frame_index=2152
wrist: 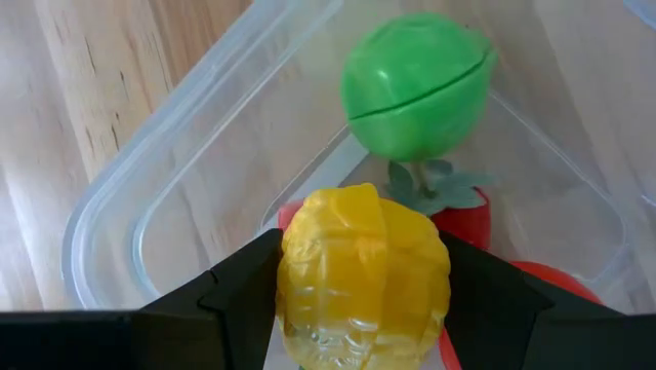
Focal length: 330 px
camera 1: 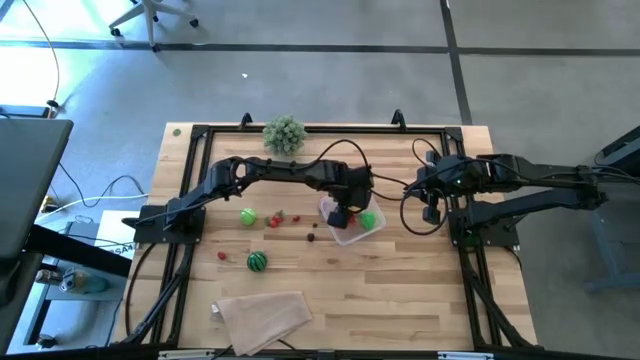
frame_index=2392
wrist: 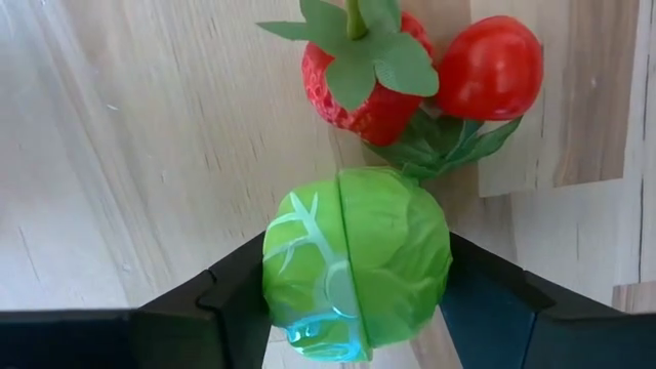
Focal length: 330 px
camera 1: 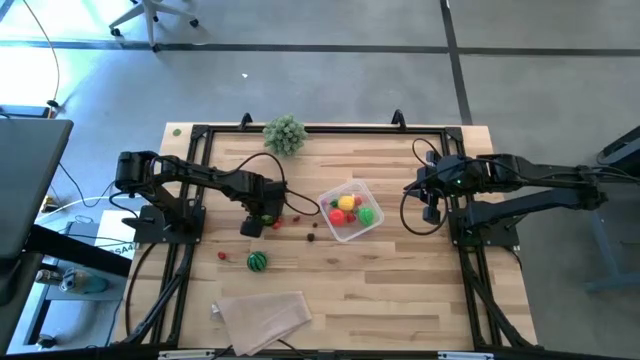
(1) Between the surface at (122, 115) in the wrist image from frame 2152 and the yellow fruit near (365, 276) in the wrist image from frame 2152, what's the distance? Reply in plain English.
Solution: They're about 150 mm apart.
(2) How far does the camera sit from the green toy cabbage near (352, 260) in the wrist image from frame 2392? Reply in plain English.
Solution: Roughly 71 mm from the viewpoint.
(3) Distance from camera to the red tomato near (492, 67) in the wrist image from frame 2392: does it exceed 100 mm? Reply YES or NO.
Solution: NO.
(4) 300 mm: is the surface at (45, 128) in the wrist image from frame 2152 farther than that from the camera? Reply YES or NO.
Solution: NO.
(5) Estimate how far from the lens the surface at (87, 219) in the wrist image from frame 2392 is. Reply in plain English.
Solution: The camera is 118 mm from the surface at (87, 219) in the wrist image from frame 2392.
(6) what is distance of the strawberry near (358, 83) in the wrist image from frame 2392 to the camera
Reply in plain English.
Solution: Looks like 72 mm.
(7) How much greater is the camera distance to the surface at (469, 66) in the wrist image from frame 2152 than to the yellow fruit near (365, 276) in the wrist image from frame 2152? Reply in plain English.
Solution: About 23 mm further away.
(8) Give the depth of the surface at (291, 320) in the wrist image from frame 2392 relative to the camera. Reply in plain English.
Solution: The surface at (291, 320) in the wrist image from frame 2392 sits about 75 mm away.
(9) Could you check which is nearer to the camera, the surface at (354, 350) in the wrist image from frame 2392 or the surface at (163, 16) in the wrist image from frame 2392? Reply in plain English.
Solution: Closer: the surface at (354, 350) in the wrist image from frame 2392
